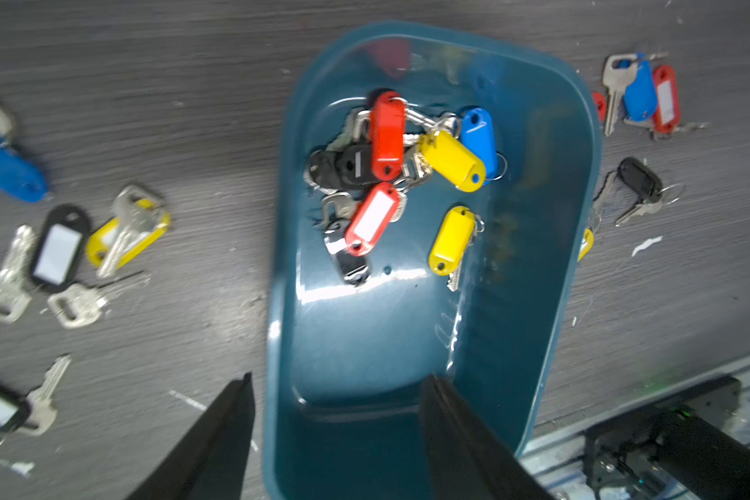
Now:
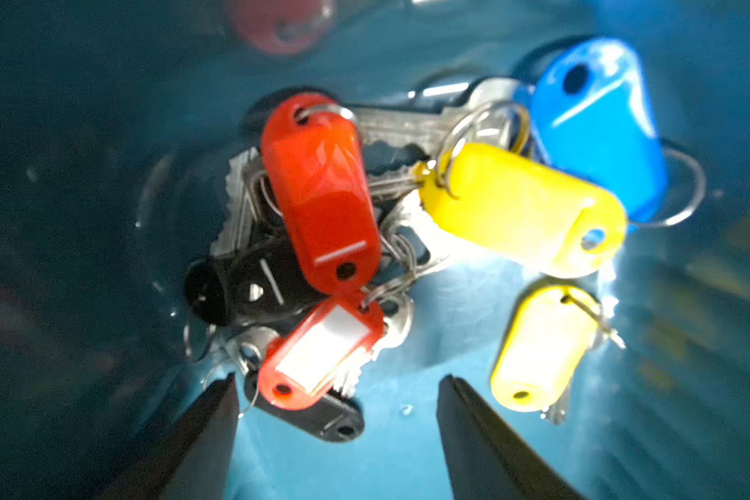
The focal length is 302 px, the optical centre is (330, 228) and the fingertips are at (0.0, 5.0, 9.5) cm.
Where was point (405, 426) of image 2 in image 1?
[387, 278]
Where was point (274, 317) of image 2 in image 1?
[352, 187]
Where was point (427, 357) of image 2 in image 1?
[403, 238]
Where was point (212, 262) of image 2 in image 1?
[325, 152]
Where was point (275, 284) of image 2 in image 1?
[359, 166]
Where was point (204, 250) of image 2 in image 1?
[324, 146]
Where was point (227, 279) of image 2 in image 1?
[335, 159]
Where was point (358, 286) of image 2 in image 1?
[391, 180]
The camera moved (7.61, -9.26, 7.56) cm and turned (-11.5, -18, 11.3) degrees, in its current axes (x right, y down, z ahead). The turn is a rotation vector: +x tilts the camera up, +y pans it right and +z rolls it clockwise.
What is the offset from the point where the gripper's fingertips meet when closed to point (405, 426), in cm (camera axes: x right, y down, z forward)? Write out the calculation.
Match in image 1: (387, 278)
Lens distortion: small
Without the rotation = (387, 278) rotated by (11.5, 18, -11.3) degrees = (498, 196)
Parallax in y = 196 - 426 = -230 px
Pixels from centre = 196 - 228 = -32 px
Depth = (focal length * move down - pixels from centre * move ahead) / parallax = (302 * (-9.26) - (-32) * 7.56) / (-230) = (-2796.52 - (-241.92)) / (-230) = -2554.6 / (-230) = 11.1 cm
Right of the camera ≈ 2.8 cm
Down from the camera ≈ 6.9 cm
From the fingertips = (right, down, depth) - fingertips = (2.8, 6.9, 11.1) - (0.0, 5.0, 9.5) = (2.8, 1.9, 1.6) cm
Is that point where the fingertips would close? no
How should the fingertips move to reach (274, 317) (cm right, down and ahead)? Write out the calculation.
Match in image 1: (352, 187)
Lens distortion: small
Without the rotation = (352, 187) rotated by (11.5, 18, -11.3) degrees = (440, 103)
Parallax in y = 103 - 317 = -214 px
Pixels from centre = 103 - 228 = -125 px
Depth = (focal length * move down - pixels from centre * move ahead) / parallax = (302 * (-9.26) - (-125) * 7.56) / (-214) = (-2796.52 - (-945)) / (-214) = -1851.52 / (-214) = 8.7 cm
Right of the camera ≈ -1.6 cm
Down from the camera ≈ 2.4 cm
From the fingertips = (right, down, depth) - fingertips = (-1.6, 2.4, 8.7) - (0.0, 5.0, 9.5) = (-1.6, -2.6, -0.8) cm
Is that point where the fingertips would close? no
